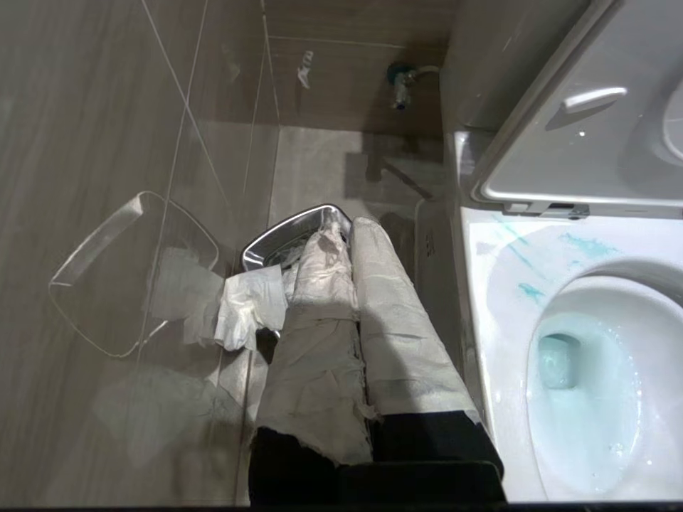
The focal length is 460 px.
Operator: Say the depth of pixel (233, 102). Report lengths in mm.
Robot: Around 574 mm.
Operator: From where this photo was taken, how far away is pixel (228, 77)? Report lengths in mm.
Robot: Depth: 534 mm.
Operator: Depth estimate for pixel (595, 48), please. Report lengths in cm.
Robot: I'd say 35.0 cm.
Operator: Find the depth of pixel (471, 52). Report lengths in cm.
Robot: Roughly 53.8 cm.
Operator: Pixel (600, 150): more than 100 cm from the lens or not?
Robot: no
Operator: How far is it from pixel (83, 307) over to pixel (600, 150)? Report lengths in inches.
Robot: It's about 17.7 in.
